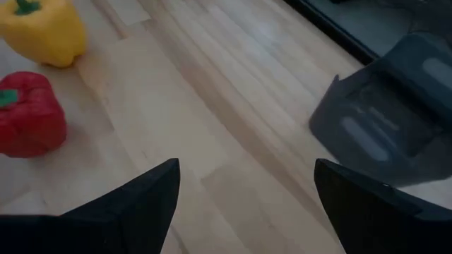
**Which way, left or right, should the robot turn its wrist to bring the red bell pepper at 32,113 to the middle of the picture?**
Left

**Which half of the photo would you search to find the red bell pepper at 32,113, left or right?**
Left

